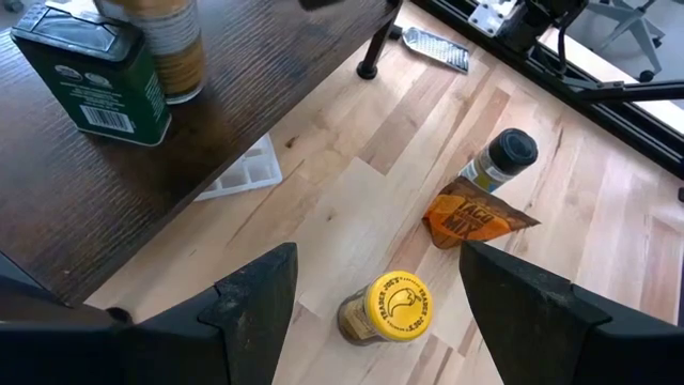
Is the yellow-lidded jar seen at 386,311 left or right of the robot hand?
Right
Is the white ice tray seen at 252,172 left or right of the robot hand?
Left
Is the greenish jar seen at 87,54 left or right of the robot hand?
Left
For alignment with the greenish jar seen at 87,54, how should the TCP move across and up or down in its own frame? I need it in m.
Left: 0.148m, then up: 0.064m
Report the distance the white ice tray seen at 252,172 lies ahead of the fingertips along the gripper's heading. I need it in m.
0.255m
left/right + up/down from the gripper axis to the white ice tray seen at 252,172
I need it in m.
Left: 0.108m, then down: 0.046m
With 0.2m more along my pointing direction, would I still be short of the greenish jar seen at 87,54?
Nope
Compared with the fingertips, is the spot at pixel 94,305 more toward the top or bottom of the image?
Bottom
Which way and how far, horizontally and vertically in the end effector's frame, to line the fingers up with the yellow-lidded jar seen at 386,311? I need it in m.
Right: 0.020m, then down: 0.106m
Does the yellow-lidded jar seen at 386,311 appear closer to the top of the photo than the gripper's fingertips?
Nope
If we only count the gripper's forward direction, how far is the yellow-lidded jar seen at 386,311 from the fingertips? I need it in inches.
4.2in
